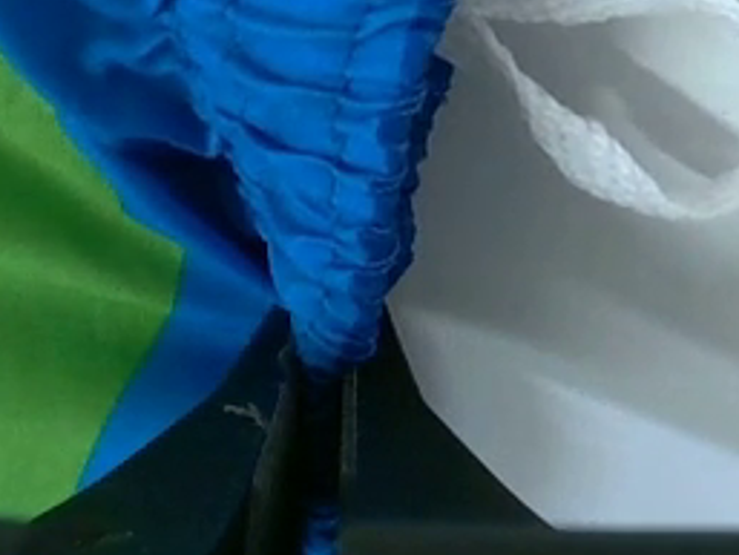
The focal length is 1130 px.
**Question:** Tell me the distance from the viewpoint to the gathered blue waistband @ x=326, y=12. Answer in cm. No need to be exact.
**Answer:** 11 centimeters from the camera.

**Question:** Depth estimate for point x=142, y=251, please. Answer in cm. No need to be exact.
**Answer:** It's 14 centimeters away.

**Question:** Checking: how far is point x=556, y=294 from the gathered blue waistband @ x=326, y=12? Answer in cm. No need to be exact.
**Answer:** They're about 5 centimeters apart.

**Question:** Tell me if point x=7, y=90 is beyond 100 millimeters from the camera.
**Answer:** Yes.

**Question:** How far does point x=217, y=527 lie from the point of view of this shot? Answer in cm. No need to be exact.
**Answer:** Looks like 8 centimeters.

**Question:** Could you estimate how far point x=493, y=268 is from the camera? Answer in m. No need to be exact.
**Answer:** That's 0.14 meters.

